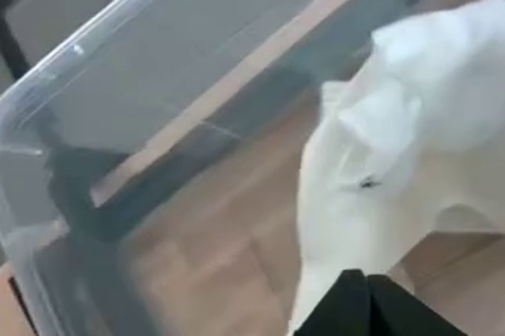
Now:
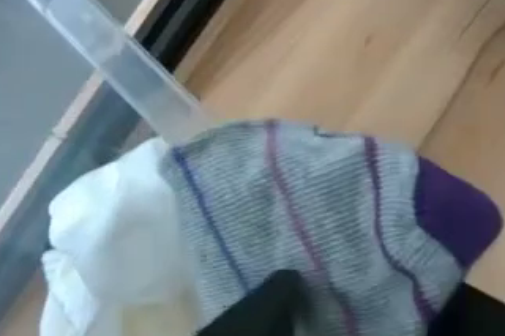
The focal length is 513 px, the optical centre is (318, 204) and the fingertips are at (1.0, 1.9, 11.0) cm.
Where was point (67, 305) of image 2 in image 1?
[358, 128]
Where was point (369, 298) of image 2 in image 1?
out of view
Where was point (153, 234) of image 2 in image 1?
[501, 80]
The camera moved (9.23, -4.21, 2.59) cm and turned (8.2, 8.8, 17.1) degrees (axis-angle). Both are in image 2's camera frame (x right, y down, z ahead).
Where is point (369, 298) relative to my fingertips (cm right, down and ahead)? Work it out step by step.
Match in image 1: out of view, so can't triangulate
Depth ≈ 9.9 cm
Right of the camera = (x − centre x) × depth / focal length = (369 − 318) × 9.9 / 513 = 1.0 cm
Down from the camera = (y − centre y) × depth / focal length = (298 − 204) × 9.9 / 513 = 1.8 cm
From the fingertips = (right, down, depth) − fingertips = (1.0, 1.8, 9.9) − (1.0, 1.9, 11.0) = (0.0, -0.1, -1.1) cm
Would closing now pinch that exact spot? yes
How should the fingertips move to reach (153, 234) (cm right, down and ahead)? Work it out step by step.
Match in image 1: (501, 80)
Lens distortion: small
With the camera's turn undone = (501, 80) rotated by (-8.2, -8.8, -17.1) degrees = (383, 124)
Parallax in x = 383 − 153 = 230 px
Pixels from centre = 383 − 318 = 65 px
Depth = (focal length × move right − pixels from centre × move ahead) / parallax = (513 × 9.23 − 65 × 2.59) / 230 = (4734.99 − 168.35) / 230 = 4566.64 / 230 = 19.9 cm
Right of the camera = (x − centre x) × depth / focal length = (153 − 318) × 19.9 / 513 = -6.4 cm
Down from the camera = (y − centre y) × depth / focal length = (234 − 204) × 19.9 / 513 = 1.2 cm
From the fingertips = (right, down, depth) − fingertips = (-6.4, 1.2, 19.9) − (1.0, 1.9, 11.0) = (-7.4, -0.7, 8.9) cm
Would closing now pinch that exact spot? no
